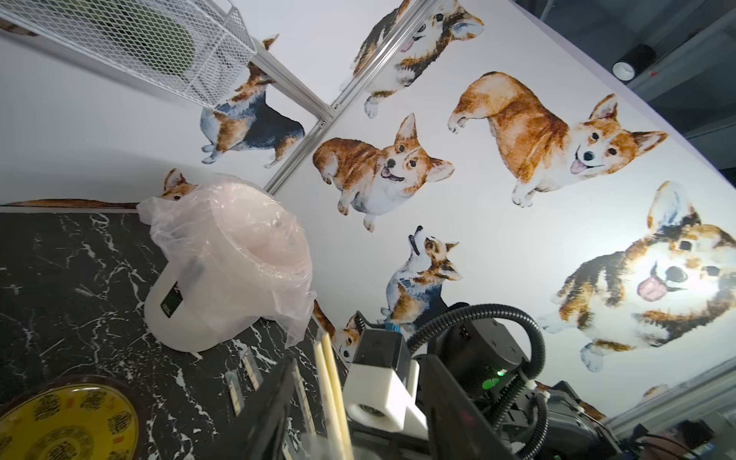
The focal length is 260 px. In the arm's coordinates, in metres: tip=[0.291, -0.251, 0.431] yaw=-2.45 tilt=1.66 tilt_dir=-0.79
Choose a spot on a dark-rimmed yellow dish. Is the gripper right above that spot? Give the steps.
Dark-rimmed yellow dish: pixel (67, 421)
Spot straight below the gripper: below the picture
Offset right in the picture ~ -0.084 m
Offset up in the picture ~ 0.141 m
Picture right, in the arm's axes = (cos(yaw), sin(yaw)) = (cos(-2.45), sin(-2.45)) = (-0.770, -0.638)
Picture up, in the arm's axes = (-sin(yaw), cos(yaw)) = (0.638, -0.770)
Move = offset right * picture right + offset up * picture up = -0.084 * (-0.770, -0.638) + 0.141 * (0.638, -0.770) = (0.155, -0.055) m
New position = tip + move = (0.291, -0.251) + (0.155, -0.055) = (0.446, -0.306) m
Distance to move = sqrt(0.155**2 + (-0.055)**2) = 0.164 m
Lined up (within 0.02 m)? 0.164 >= 0.02, so no
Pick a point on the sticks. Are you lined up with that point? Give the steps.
Sticks: pixel (331, 395)
Spot straight below the gripper: below the picture
Offset right in the picture ~ 0.009 m
Offset up in the picture ~ 0.012 m
Picture right, in the arm's axes = (cos(yaw), sin(yaw)) = (cos(-2.45), sin(-2.45)) = (-0.770, -0.638)
Picture up, in the arm's axes = (-sin(yaw), cos(yaw)) = (0.638, -0.770)
Move = offset right * picture right + offset up * picture up = 0.009 * (-0.770, -0.638) + 0.012 * (0.638, -0.770) = (0.001, -0.015) m
New position = tip + move = (0.291, -0.251) + (0.001, -0.015) = (0.292, -0.266) m
Distance to move = sqrt(0.001**2 + (-0.015)**2) = 0.015 m
Lined up (within 0.02 m)? 0.015 < 0.02, so yes
